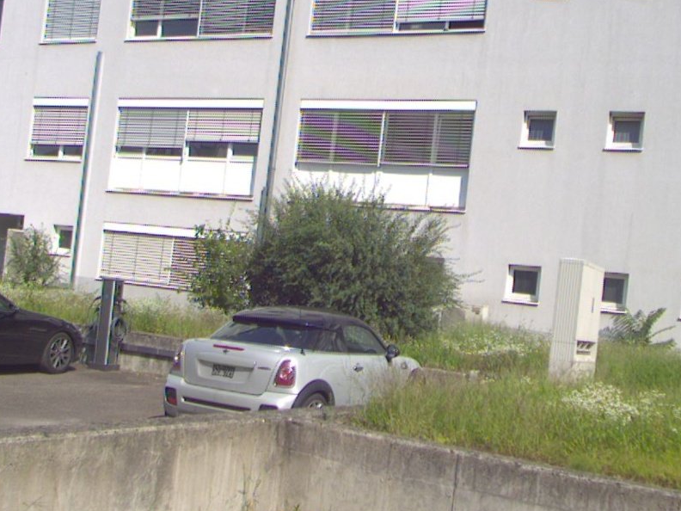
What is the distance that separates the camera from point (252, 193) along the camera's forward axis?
20153mm

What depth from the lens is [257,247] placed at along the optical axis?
14.7 meters

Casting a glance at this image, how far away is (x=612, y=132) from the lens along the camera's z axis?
17.0 meters

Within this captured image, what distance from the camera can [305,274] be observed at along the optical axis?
531 inches

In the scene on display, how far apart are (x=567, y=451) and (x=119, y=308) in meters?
10.1

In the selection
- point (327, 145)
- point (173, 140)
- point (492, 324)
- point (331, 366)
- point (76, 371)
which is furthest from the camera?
point (327, 145)

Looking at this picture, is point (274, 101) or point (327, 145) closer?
point (274, 101)

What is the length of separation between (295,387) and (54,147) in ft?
60.8

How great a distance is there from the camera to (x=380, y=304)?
44.0 ft

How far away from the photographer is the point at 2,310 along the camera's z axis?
463 inches

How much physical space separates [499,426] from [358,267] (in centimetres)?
758

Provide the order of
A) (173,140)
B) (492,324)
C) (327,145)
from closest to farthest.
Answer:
(492,324)
(173,140)
(327,145)

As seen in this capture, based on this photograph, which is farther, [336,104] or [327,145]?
[327,145]

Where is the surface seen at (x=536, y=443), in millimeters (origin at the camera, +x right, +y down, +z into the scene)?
(1311, 1218, 5666)

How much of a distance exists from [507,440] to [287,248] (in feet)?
27.8

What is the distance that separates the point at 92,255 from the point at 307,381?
15.0m

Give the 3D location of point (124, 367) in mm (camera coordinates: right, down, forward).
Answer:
(-3673, 1839, 14298)

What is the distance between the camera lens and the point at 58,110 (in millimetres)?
22726

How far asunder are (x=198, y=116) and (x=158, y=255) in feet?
11.2

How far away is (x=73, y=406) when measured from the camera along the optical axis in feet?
31.9

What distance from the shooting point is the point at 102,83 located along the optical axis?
871 inches

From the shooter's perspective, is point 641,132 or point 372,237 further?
point 641,132

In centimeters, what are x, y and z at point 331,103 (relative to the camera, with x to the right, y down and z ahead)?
(-21, -331, 1941)
